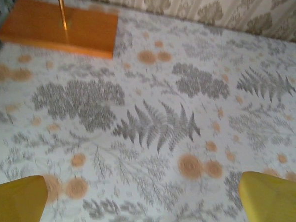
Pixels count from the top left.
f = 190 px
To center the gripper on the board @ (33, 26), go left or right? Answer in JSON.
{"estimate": "left"}
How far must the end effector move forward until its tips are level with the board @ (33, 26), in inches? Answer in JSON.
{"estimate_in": 13.4}
